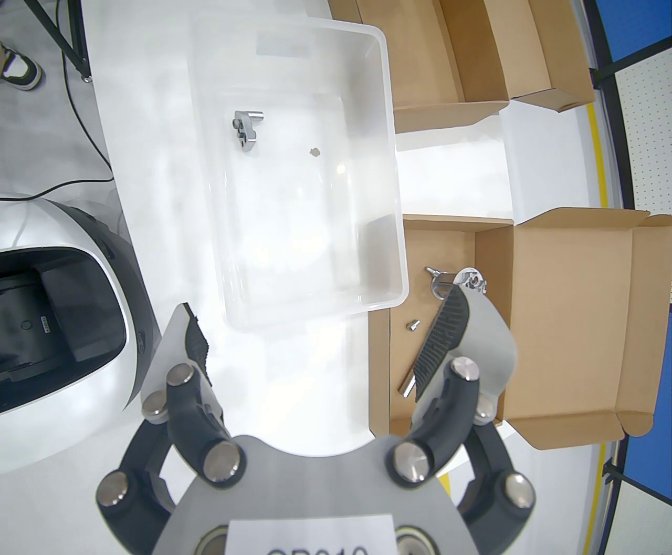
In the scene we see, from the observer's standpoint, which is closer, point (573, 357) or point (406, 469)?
point (406, 469)

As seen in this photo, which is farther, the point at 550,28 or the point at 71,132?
the point at 71,132

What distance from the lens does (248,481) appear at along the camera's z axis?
55mm

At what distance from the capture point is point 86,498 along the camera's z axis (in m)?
0.735

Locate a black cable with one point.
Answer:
(74, 108)

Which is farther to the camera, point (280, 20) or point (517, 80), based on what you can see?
point (517, 80)

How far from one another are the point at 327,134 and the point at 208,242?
8.51 inches

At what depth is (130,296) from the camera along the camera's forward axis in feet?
1.775

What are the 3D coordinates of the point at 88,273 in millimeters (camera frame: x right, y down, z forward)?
(-537, 0, 541)

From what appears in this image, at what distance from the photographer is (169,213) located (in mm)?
297

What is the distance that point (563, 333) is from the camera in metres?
0.376

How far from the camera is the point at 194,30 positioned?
8.11 inches

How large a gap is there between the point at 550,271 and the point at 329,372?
0.374 m

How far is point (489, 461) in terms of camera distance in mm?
68

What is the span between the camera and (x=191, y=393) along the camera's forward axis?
0.074m

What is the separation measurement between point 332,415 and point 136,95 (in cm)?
49.5

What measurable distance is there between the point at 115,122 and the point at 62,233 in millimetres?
375

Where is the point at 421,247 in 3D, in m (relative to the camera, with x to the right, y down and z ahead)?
(0.148, -0.040, 0.396)
